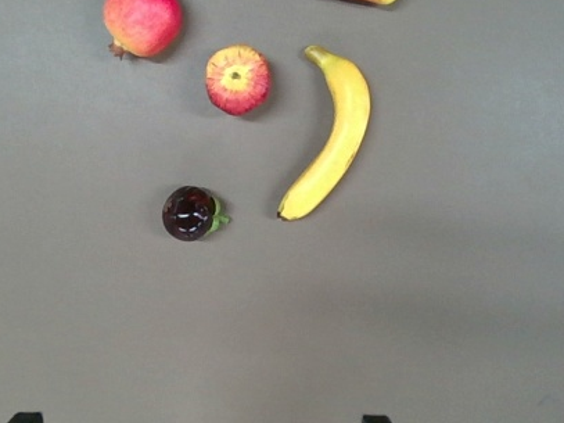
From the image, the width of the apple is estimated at 0.067 metres.
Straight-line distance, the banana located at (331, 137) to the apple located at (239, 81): 0.118 metres.
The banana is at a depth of 0.581 metres.
